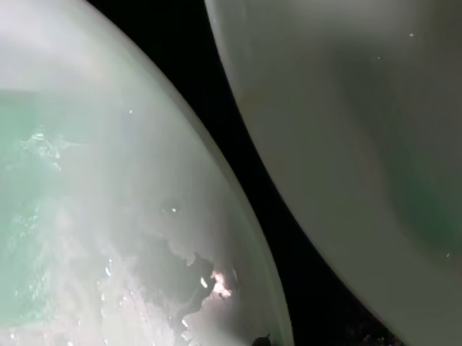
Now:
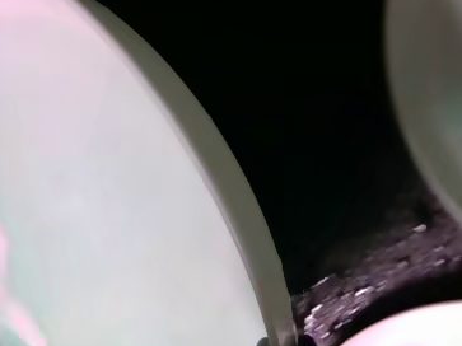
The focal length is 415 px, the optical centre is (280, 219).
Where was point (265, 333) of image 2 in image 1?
moved
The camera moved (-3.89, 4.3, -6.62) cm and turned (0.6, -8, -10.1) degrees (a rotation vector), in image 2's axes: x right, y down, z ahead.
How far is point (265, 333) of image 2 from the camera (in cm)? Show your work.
Match in image 1: it moved, so can't triangulate
Estimated depth ≈ 8.9 cm
